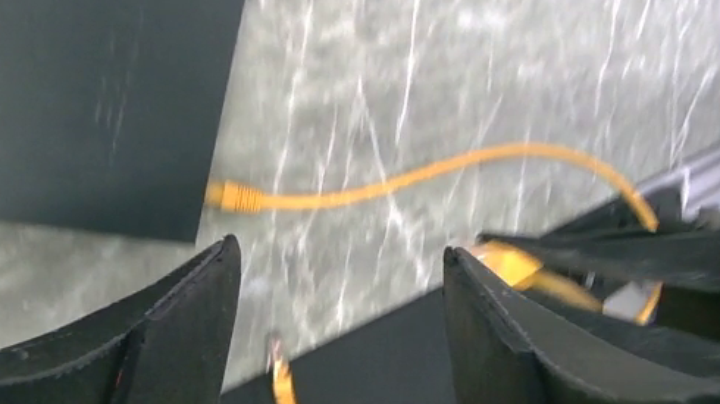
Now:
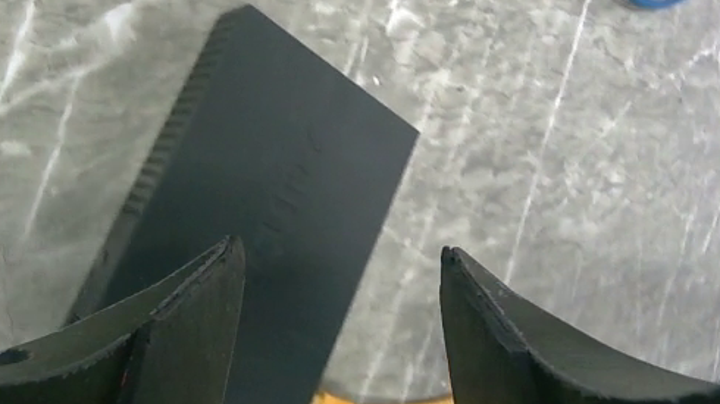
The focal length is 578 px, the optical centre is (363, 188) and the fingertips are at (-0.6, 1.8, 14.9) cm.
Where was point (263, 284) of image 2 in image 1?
[128, 78]
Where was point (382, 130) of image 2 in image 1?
out of view
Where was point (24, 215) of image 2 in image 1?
out of view
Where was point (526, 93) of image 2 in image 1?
out of view
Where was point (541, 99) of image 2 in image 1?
out of view
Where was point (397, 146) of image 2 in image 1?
out of view
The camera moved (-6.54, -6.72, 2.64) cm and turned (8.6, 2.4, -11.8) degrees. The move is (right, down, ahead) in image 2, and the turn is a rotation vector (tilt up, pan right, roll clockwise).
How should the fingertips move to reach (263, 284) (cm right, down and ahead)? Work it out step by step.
Match in image 1: (128, 78)
Lens distortion: small
With the camera's turn undone = (128, 78) rotated by (-8.6, -2.4, 11.8) degrees = (124, 117)
Parallax in y = 117 - 284 = -167 px
Pixels from centre = 117 - 188 = -71 px
Depth = (focal length · move down - pixels from centre · move ahead) / parallax = (578 · (-6.72) - (-71) · 2.64) / (-167) = (-3884.16 - (-187.44)) / (-167) = -3696.72 / (-167) = 22.1 cm
Right of the camera = (x - centre x) · depth / focal length = (263 - 363) · 22.1 / 578 = -3.8 cm
Down from the camera = (y - centre y) · depth / focal length = (284 - 188) · 22.1 / 578 = 3.7 cm
From the fingertips = (right, down, depth) - fingertips = (-3.8, 3.7, 22.1) - (-0.6, 1.8, 14.9) = (-3.2, 1.9, 7.2) cm
Between the fingers? no
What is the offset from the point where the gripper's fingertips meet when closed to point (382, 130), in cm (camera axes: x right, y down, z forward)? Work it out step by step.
Match in image 1: out of view, so can't triangulate
Depth by eye ≈ 25.4 cm
Right of the camera = (x - centre x) · depth / focal length = (382 - 363) · 25.4 / 578 = 0.8 cm
Down from the camera = (y - centre y) · depth / focal length = (130 - 188) · 25.4 / 578 = -2.5 cm
From the fingertips = (right, down, depth) - fingertips = (0.8, -2.5, 25.4) - (-0.6, 1.8, 14.9) = (1.4, -4.3, 10.5) cm
Between the fingers? no
